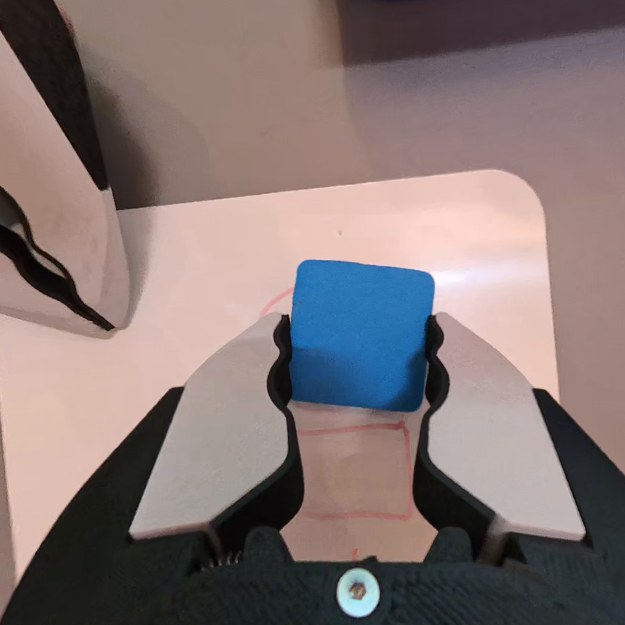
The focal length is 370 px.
Say the depth of the spot at pixel [20, 256]. Tell me briefly.
Answer: That's 13.1 cm.
Say the depth of the spot at pixel [623, 430]. Tell me briefly.
Answer: That's 12.9 cm.
Say the depth of the spot at pixel [409, 467]. Tell me briefly.
Answer: That's 14.1 cm.
Say the depth of the spot at pixel [229, 363]. Tell me briefly.
Answer: That's 10.3 cm.
Say the depth of the spot at pixel [369, 14]. Tell me briefly.
Answer: That's 15.7 cm.
Say the depth of the spot at pixel [510, 325]. Tell me briefly.
Answer: That's 13.9 cm.
Not the pixel distance, the real one: how far is the spot at pixel [623, 430] from the spot at pixel [229, 363]? Tell me briefly.
Answer: Straight line: 15.3 cm.
